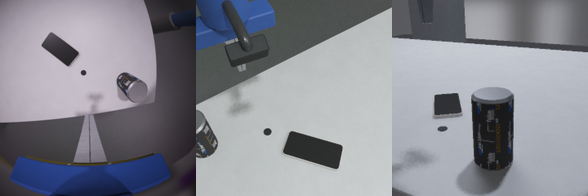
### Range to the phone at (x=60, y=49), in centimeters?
28.1 centimetres

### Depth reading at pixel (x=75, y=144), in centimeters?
140.3 centimetres

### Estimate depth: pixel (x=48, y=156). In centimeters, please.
160.4 centimetres

